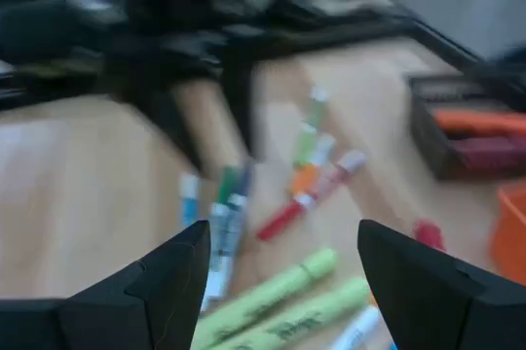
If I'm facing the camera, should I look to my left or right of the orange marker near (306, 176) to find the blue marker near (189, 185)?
right

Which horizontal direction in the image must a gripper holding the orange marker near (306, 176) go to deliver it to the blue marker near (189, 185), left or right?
left

